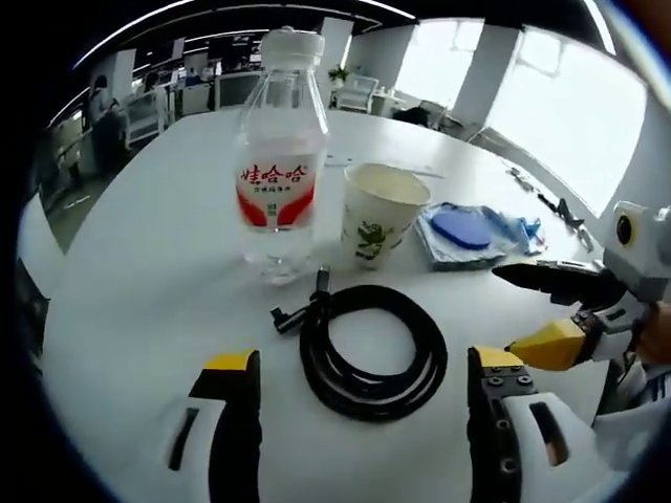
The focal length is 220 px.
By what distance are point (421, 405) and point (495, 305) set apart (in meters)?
0.15

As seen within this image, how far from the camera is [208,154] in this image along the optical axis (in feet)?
1.03

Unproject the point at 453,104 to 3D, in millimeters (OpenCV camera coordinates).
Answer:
(1394, -2230, 2415)

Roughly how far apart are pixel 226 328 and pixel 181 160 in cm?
36.2

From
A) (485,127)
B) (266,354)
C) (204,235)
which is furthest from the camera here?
(485,127)

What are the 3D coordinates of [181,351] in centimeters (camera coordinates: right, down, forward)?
(-12.7, 6.8, 11.3)

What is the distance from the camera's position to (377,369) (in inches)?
5.71

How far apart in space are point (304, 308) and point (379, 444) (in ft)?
0.36

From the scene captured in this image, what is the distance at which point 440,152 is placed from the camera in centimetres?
63.7

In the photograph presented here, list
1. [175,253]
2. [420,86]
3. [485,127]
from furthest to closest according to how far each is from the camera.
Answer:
[420,86] > [485,127] > [175,253]

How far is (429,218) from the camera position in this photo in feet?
0.94

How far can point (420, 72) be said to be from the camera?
268.0cm

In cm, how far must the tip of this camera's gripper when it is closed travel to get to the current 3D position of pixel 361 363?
3.3

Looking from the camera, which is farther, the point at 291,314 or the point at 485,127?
the point at 485,127

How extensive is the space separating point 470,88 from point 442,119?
28.84 inches

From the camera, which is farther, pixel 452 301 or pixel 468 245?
pixel 468 245

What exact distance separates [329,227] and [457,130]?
8.745 ft

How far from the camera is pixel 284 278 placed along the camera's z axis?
0.577 feet

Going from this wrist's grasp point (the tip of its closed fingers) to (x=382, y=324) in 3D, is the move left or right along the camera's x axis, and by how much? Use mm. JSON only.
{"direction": "right", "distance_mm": 23}

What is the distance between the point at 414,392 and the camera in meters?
0.13

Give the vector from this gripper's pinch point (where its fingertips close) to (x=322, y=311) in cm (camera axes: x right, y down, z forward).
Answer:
(-2.2, -1.3, 2.8)

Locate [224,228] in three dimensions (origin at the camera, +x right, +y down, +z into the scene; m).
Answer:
(-0.139, -0.031, 0.202)

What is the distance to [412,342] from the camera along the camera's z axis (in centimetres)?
16.6

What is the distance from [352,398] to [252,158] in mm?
153

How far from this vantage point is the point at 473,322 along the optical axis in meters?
0.19

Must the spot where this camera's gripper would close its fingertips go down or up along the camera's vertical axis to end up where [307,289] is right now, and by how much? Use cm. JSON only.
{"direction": "up", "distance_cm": 2.4}
